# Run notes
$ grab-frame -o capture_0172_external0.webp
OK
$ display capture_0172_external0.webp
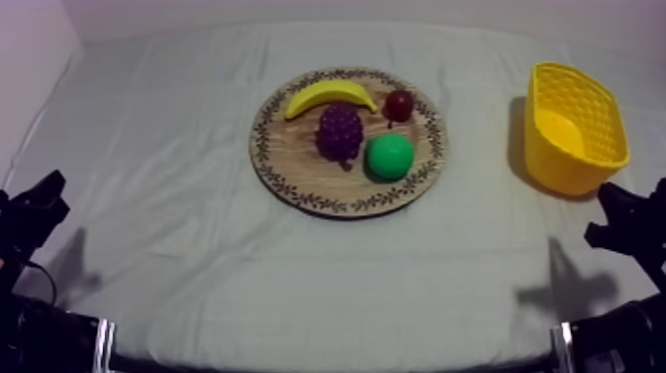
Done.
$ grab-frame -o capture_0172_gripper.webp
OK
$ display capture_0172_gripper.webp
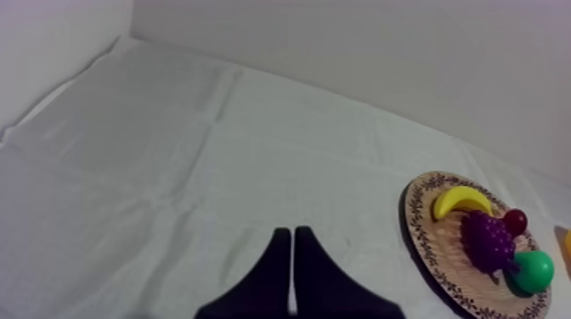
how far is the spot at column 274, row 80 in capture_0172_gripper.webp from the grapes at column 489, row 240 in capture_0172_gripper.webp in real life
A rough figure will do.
The distance is about 484 millimeters.
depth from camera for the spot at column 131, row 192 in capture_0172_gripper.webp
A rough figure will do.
Approximately 349 millimeters.
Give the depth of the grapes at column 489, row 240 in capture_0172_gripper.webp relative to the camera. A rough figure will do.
Around 357 millimeters.
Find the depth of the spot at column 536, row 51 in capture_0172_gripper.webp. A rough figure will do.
The camera is 527 millimeters from the spot at column 536, row 51 in capture_0172_gripper.webp.
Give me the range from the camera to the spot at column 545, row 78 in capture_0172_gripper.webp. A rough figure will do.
554 millimeters or so.
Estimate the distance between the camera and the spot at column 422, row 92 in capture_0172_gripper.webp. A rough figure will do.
638 millimeters or so.
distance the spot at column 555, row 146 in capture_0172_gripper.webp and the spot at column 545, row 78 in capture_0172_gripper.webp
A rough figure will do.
roughly 211 millimeters
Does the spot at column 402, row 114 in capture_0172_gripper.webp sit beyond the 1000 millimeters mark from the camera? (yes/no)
No
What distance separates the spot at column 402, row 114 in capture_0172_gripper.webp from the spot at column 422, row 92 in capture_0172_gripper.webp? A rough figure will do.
About 67 millimeters, straight-line.
